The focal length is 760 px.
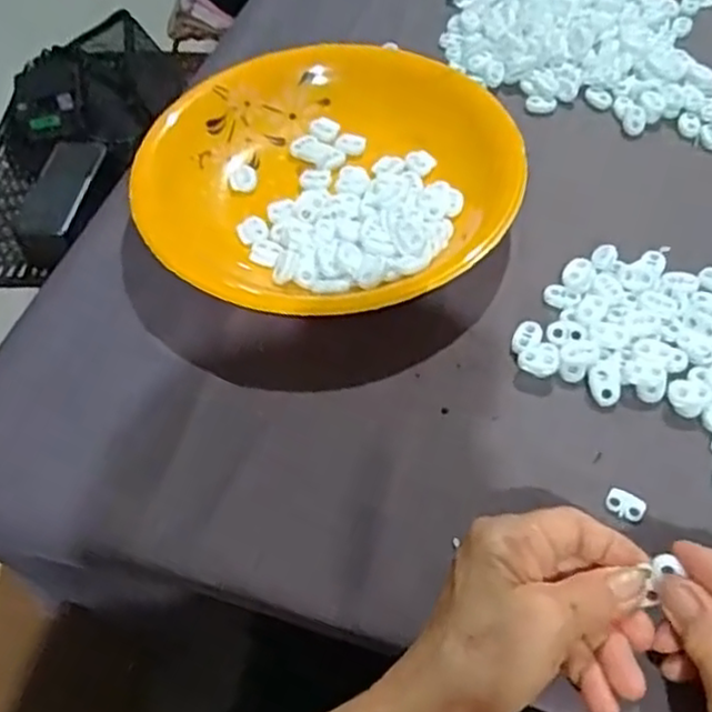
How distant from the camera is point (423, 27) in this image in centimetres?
63.5

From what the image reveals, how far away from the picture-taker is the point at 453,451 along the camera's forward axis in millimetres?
406

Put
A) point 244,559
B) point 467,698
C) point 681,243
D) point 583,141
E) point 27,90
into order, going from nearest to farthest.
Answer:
point 467,698 → point 244,559 → point 681,243 → point 583,141 → point 27,90

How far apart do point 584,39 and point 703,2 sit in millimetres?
133

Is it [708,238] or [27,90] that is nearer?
[708,238]

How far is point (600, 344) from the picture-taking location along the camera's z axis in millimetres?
427

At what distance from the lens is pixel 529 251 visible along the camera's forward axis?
19.12 inches

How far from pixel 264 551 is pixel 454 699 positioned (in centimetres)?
12.6

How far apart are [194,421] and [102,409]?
2.01 inches

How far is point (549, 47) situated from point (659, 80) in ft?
0.282

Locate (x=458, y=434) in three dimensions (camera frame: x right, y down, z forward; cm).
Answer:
(5.5, 4.2, 41.1)

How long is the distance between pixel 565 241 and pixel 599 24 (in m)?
0.218

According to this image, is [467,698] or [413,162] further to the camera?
[413,162]

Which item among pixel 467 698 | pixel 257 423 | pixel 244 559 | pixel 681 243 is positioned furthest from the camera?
pixel 681 243

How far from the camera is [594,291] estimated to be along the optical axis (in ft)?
1.472

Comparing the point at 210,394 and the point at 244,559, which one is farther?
the point at 210,394

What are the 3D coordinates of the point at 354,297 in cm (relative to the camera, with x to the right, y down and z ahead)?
(-0.1, -3.3, 42.8)

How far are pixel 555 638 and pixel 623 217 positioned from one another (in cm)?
30.5

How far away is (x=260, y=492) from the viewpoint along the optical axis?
395 millimetres

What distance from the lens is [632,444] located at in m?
0.399

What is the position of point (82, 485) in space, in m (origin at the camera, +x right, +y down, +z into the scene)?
(-0.142, 0.067, 0.397)

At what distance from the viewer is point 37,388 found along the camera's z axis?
1.382 feet

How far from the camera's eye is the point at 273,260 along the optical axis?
474mm
